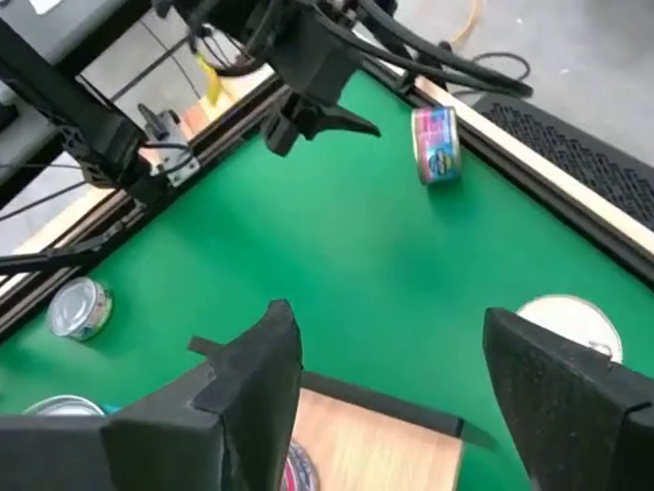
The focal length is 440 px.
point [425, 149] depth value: 45.6 centimetres
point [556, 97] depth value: 145.2 centimetres
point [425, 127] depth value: 45.3 centimetres
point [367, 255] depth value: 51.2 centimetres
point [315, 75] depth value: 30.5 centimetres
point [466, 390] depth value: 39.9 centimetres
